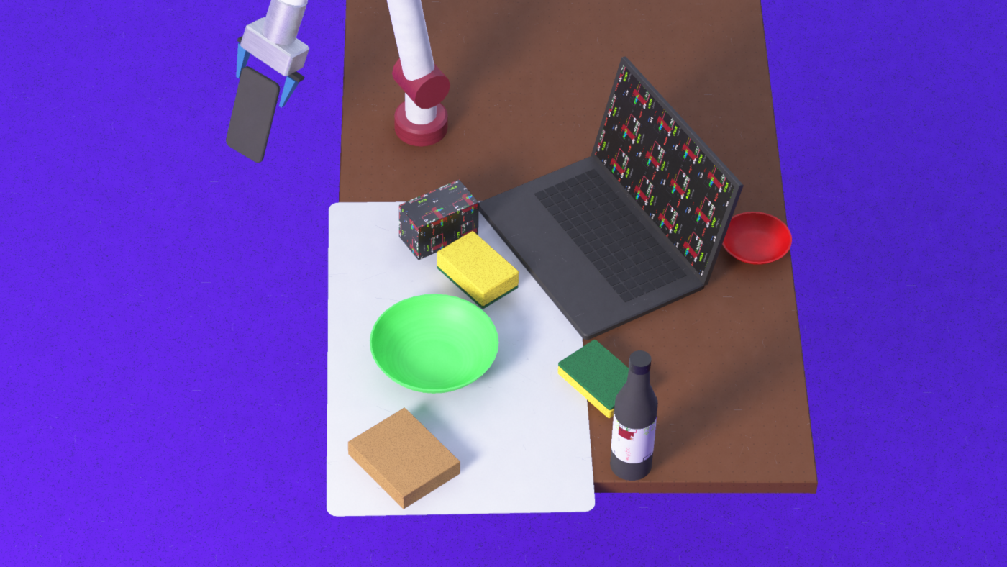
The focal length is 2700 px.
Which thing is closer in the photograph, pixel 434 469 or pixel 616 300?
pixel 434 469

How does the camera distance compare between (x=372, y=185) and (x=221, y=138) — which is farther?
(x=221, y=138)

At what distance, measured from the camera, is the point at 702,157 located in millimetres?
4031

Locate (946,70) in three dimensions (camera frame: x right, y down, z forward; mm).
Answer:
(930, -447, 5662)

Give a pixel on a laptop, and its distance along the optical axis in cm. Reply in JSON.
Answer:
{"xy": [622, 214], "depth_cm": 418.8}

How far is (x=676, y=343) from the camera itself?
4.030 meters

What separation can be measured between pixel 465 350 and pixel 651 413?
14.60 inches

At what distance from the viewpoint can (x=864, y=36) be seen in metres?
5.728

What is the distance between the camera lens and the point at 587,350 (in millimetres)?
3982

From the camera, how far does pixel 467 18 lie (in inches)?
177.53

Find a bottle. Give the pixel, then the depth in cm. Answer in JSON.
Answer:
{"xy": [634, 422], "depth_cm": 375.5}

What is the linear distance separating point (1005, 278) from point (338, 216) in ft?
5.368

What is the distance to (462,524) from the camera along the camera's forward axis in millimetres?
4827

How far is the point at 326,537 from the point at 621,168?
0.997m

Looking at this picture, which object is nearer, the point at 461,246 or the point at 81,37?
the point at 461,246

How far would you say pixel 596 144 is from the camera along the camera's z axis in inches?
167.62

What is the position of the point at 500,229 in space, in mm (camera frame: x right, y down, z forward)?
(-5, -84, 4163)

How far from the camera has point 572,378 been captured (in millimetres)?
3954

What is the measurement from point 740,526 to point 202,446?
98.9 cm
